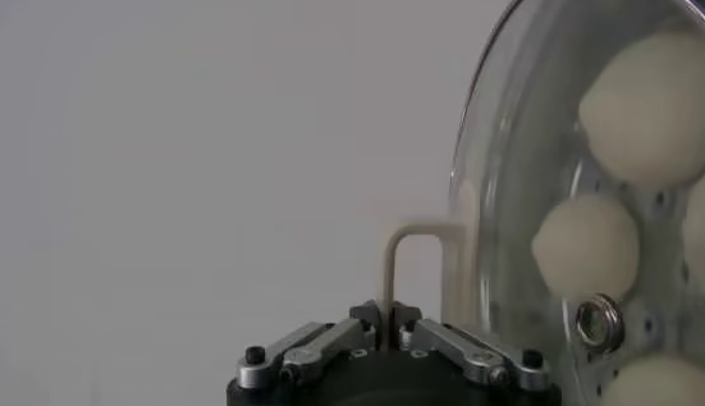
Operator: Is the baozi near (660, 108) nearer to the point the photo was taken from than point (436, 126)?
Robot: Yes
